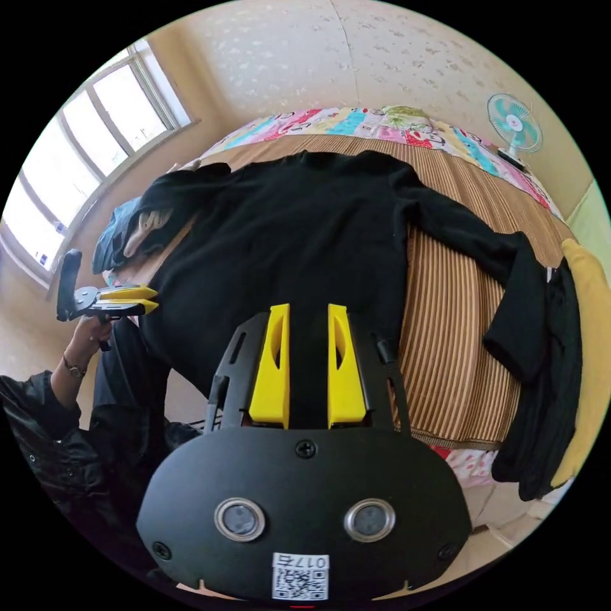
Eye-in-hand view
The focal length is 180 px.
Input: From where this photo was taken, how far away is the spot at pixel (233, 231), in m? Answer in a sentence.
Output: From the lens, the spot at pixel (233, 231) is about 0.342 meters away.
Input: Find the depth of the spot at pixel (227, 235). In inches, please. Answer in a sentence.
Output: In this image, the depth of the spot at pixel (227, 235) is roughly 13.4 inches.
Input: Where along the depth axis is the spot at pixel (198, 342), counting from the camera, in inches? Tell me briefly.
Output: The spot at pixel (198, 342) sits 9.8 inches from the camera.
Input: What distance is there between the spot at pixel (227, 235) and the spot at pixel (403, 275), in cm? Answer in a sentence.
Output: Taking depth into account, the spot at pixel (227, 235) and the spot at pixel (403, 275) are 34.8 centimeters apart.
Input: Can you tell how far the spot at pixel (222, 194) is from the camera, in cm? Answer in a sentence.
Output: In this image, the depth of the spot at pixel (222, 194) is roughly 42.9 centimeters.
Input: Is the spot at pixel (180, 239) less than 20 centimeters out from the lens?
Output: no
